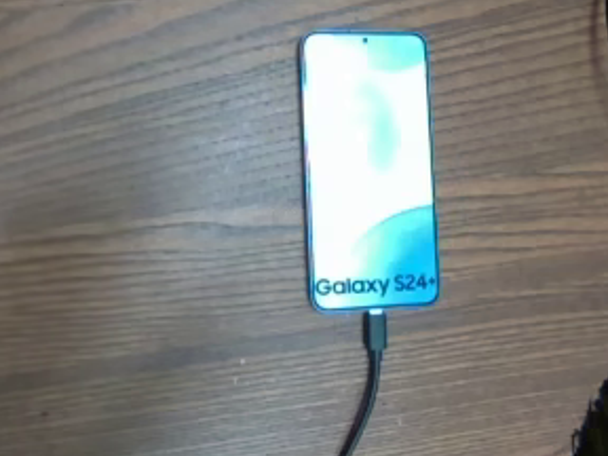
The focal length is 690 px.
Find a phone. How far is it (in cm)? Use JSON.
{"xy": [362, 68], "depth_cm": 39.8}
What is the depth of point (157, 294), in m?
0.38
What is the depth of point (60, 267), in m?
0.37
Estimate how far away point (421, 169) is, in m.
0.40
